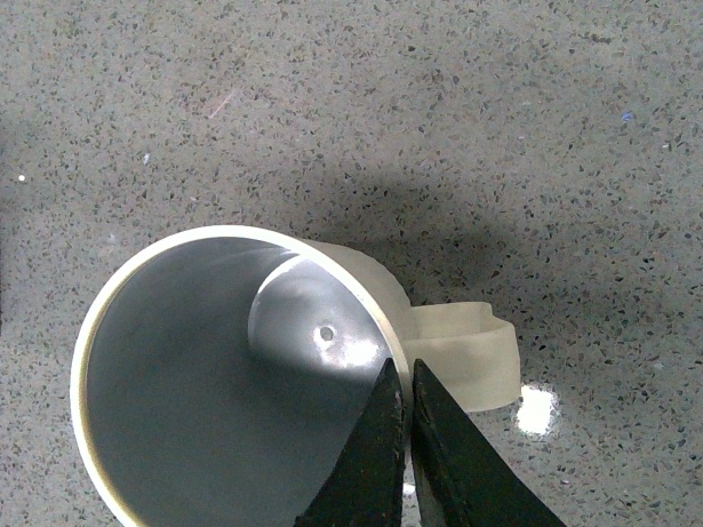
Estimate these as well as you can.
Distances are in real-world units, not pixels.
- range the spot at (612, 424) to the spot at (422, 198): 12cm
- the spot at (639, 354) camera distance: 17cm
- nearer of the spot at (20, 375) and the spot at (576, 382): The spot at (576, 382)
